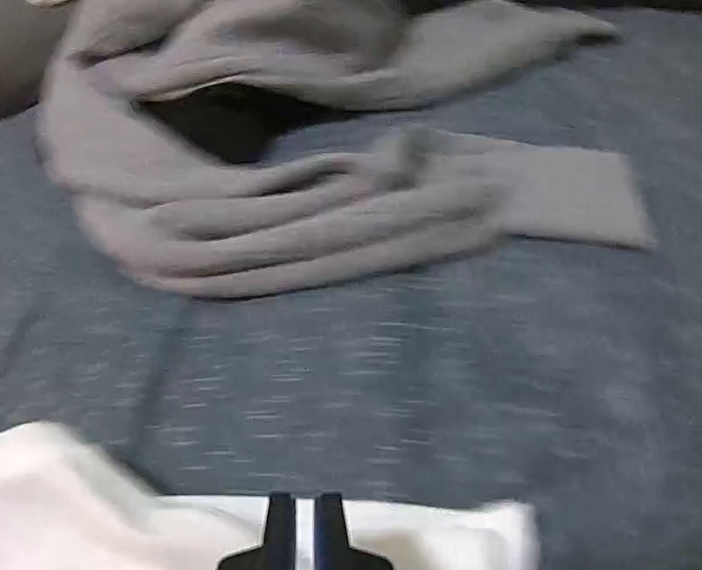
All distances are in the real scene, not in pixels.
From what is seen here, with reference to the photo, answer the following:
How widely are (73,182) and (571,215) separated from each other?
0.316 meters

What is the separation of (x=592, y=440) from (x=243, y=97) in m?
0.294

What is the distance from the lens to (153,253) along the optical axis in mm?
257

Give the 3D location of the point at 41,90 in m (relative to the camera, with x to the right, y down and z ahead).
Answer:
(-0.359, -0.250, 0.532)

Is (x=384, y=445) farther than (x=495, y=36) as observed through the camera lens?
No

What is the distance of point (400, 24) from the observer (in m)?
0.396

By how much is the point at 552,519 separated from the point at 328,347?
0.371ft

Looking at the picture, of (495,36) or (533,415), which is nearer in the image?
(533,415)

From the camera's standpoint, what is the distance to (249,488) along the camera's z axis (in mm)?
180

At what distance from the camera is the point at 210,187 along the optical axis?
27.7 centimetres

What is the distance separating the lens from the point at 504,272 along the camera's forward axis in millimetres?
232

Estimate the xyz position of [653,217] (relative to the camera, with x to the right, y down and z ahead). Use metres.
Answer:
(0.154, -0.039, 0.240)

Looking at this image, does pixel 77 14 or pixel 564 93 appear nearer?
pixel 564 93

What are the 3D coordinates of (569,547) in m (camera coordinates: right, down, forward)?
(0.071, 0.079, 0.143)

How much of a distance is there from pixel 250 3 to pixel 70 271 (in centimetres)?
22.3

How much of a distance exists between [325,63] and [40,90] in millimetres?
405

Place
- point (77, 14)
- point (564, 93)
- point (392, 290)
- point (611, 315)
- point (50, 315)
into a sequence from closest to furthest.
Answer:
point (611, 315)
point (392, 290)
point (50, 315)
point (564, 93)
point (77, 14)

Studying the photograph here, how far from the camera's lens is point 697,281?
207mm

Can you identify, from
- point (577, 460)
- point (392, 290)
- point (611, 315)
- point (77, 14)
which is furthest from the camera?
point (77, 14)

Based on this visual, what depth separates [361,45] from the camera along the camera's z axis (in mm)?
362

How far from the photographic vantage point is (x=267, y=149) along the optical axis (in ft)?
1.142

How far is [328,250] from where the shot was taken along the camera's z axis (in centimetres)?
24.2

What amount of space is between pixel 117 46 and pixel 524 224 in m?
0.368
